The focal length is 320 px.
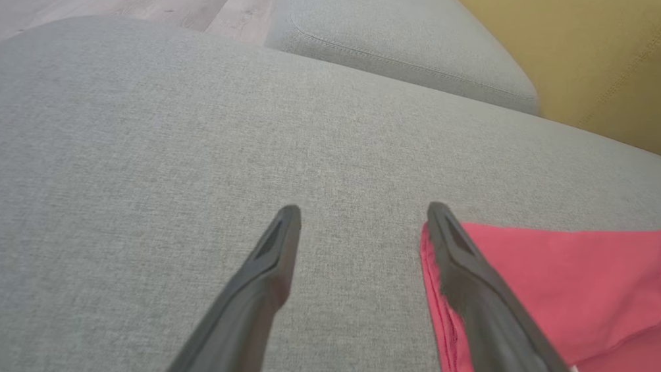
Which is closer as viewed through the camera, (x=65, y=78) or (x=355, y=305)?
(x=355, y=305)

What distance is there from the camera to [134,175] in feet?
0.665

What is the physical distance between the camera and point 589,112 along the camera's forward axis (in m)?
0.583

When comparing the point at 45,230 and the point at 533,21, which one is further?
the point at 533,21

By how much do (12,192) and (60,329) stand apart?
0.089 metres

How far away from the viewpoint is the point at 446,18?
706mm

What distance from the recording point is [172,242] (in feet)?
0.584

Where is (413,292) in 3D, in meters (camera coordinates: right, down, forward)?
(0.048, 0.063, 0.184)

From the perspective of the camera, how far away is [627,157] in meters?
0.405

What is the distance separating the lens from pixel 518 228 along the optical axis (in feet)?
0.776

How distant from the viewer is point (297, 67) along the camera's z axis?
1.168 ft

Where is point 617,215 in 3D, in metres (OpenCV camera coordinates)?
(0.278, 0.029, 0.280)

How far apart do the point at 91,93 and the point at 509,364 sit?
0.995 ft

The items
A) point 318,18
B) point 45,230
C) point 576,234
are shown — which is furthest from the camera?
point 318,18

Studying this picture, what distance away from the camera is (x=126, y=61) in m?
0.291

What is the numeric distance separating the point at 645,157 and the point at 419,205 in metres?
0.475

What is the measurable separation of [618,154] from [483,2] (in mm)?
806

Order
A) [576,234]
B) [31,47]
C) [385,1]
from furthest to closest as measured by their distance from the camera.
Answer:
1. [385,1]
2. [31,47]
3. [576,234]

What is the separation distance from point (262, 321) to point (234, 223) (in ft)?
0.417

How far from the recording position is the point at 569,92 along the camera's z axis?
612 mm

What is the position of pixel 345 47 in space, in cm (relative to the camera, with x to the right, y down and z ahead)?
(2.5, -23.2, 53.8)

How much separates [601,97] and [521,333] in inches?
28.52

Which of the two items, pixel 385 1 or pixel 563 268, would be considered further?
pixel 385 1
